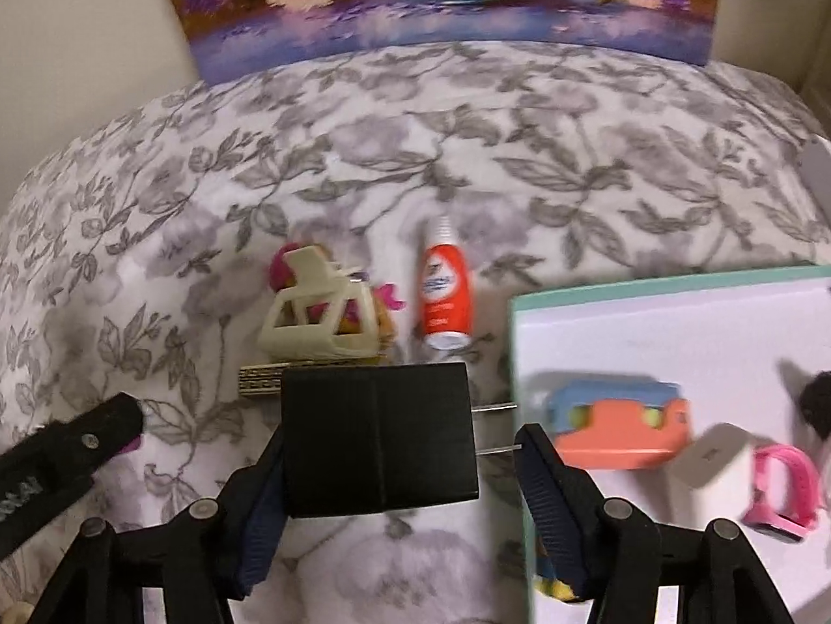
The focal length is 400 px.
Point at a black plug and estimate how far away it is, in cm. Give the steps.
Position in the image: (379, 441)
Opposite edges: (282, 443), (473, 433)
Size in the image = sqrt((473 - 282)^2 + (443 - 433)^2) = 191 px
Physical size: about 4.9 cm
Distance from the camera = focal length * physical size / size in the image = 400 * 4.9 / 191 = 10.3 cm
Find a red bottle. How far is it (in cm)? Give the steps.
Position in the image: (445, 297)
Opposite edges: (418, 287), (472, 287)
Size in the image = 472 - 418 = 54 px
Physical size: about 2.8 cm
Distance from the camera = focal length * physical size / size in the image = 400 * 2.8 / 54 = 20.7 cm
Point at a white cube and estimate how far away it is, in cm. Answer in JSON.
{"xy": [718, 470], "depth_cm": 11.9}
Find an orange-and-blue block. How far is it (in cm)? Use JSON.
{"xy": [620, 424], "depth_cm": 15.6}
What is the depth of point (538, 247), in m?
0.22
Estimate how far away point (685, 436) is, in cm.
14.6
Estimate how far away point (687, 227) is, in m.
0.21
